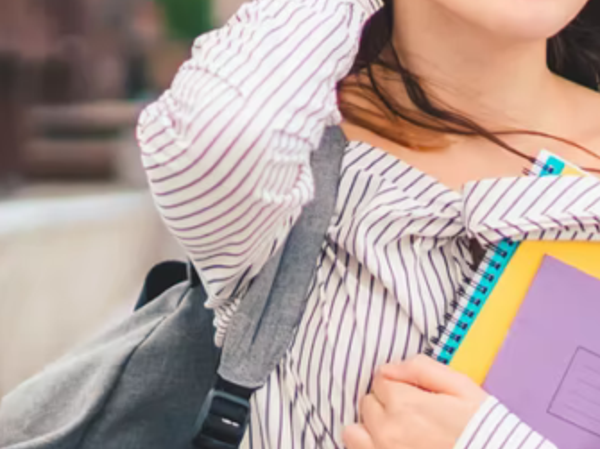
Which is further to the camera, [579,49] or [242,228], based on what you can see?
[579,49]

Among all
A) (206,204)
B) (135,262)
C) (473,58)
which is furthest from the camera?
(135,262)

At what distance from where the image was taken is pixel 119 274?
1084 centimetres

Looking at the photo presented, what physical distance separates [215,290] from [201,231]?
0.08 meters

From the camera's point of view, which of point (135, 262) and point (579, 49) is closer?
point (579, 49)

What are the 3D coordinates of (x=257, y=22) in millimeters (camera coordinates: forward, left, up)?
(1260, 37, 174)

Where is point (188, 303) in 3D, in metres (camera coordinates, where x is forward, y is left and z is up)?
(1.37, 0.10, -0.07)

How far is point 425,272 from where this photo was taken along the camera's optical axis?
1287 mm

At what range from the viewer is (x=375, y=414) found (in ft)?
4.05

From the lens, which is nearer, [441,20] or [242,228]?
[242,228]

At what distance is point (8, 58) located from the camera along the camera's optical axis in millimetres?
16771

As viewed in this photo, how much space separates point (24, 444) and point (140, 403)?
116 mm

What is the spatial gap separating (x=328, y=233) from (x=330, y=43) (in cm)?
17

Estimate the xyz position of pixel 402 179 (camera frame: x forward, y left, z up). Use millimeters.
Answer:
(1315, -91, 40)

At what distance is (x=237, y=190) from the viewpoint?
1162 mm

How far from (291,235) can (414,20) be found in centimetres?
29

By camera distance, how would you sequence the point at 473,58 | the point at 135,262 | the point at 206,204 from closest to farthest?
the point at 206,204
the point at 473,58
the point at 135,262

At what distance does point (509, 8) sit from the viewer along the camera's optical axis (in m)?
1.28

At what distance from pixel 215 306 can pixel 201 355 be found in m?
0.11

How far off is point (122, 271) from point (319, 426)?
9915 millimetres

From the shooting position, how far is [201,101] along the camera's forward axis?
1.17 meters

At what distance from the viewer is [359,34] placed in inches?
51.4

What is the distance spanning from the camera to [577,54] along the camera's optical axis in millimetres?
1606
